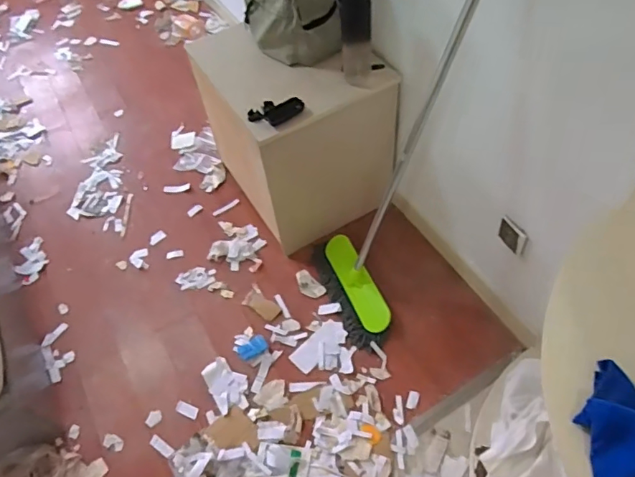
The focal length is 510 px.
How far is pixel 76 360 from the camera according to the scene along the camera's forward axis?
1616 millimetres

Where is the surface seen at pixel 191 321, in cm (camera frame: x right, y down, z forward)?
(-40.9, 26.9, 163.7)

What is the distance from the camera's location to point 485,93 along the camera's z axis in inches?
47.06

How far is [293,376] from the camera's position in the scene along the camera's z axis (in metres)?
1.507

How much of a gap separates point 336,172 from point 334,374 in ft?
2.050

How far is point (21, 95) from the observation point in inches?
98.39

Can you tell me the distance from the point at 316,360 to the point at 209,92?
3.066 ft

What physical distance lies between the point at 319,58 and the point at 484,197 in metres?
0.610

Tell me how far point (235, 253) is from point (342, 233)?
384 millimetres

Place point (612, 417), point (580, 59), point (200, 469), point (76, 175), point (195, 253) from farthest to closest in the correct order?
1. point (76, 175)
2. point (195, 253)
3. point (200, 469)
4. point (580, 59)
5. point (612, 417)

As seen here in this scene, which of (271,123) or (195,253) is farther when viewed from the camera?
(195,253)

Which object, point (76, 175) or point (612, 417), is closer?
point (612, 417)

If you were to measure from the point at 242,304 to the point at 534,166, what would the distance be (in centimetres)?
97.9

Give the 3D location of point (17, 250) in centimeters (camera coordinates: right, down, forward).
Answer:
(-110.4, 4.4, 185.9)

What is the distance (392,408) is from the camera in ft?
4.686

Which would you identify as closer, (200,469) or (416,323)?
(200,469)

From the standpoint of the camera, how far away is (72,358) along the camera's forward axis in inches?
64.14

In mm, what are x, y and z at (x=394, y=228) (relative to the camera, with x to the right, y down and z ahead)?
(276, -35, 1813)

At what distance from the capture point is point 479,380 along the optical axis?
1461 mm

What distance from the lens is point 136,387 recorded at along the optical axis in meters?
1.523

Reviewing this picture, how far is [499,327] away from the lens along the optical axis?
1.492m

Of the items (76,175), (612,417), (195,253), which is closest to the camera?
(612,417)

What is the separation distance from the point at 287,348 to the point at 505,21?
1.059 m
